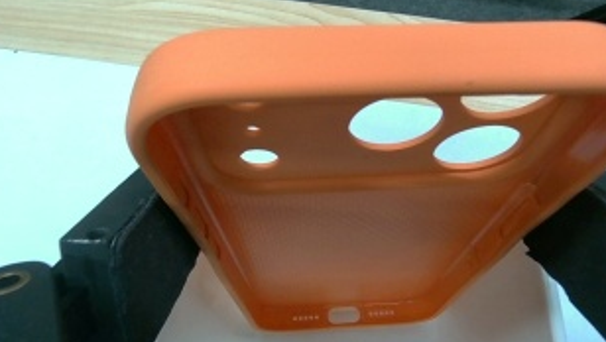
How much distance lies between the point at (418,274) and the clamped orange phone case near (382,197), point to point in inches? About 2.7 inches.
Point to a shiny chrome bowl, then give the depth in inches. Shiny chrome bowl not visible.
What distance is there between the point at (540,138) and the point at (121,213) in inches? About 2.8 inches.
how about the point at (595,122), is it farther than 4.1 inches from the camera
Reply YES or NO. NO.
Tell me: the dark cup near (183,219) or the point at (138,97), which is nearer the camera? Dark cup not visible.
